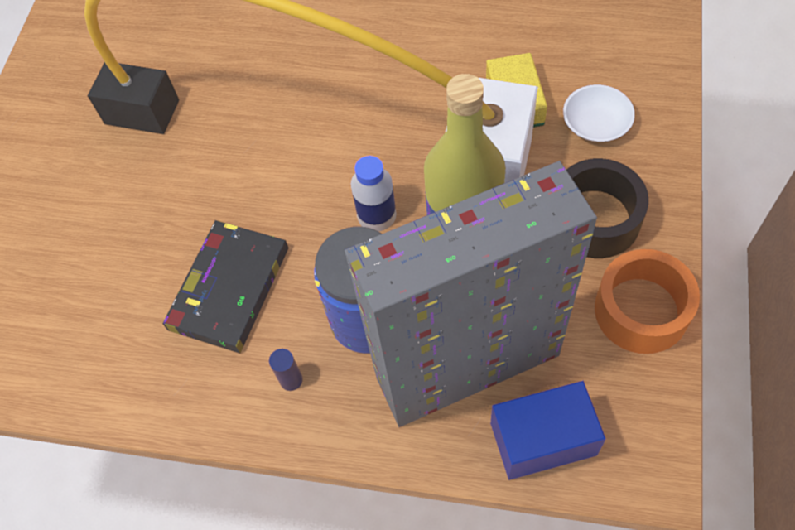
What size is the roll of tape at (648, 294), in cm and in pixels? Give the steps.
Real span ≈ 11.0 cm
Edge pixels: (622, 348), (669, 254)
Span in the image = sqrt((669 - 622)^2 + (348 - 254)^2) = 105 px
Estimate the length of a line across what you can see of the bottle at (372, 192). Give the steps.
Real span ≈ 4.3 cm
Edge pixels: (353, 196), (392, 190)
Span in the image = sqrt((392 - 353)^2 + (196 - 190)^2) = 39 px
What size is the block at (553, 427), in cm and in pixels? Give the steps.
Real span ≈ 9.8 cm
Edge pixels: (496, 443), (596, 416)
Span in the image = sqrt((596 - 496)^2 + (443 - 416)^2) = 104 px
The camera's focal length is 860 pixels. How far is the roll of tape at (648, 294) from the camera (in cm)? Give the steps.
Depth = focal length * real span / span in the image = 860 * 11.0 / 105 = 90.1 cm
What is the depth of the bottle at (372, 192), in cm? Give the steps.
Depth = focal length * real span / span in the image = 860 * 4.3 / 39 = 94.8 cm
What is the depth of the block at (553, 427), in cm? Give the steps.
Depth = focal length * real span / span in the image = 860 * 9.8 / 104 = 81.0 cm
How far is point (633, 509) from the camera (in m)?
0.829
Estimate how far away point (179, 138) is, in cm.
107.1
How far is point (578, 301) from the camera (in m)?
0.933
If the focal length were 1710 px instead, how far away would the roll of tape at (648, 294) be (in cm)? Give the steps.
Depth = focal length * real span / span in the image = 1710 * 11.0 / 105 = 179.1 cm
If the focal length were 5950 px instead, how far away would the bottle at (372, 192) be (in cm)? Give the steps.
Depth = focal length * real span / span in the image = 5950 * 4.3 / 39 = 656.0 cm
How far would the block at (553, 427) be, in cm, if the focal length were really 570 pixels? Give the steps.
Depth = focal length * real span / span in the image = 570 * 9.8 / 104 = 53.7 cm
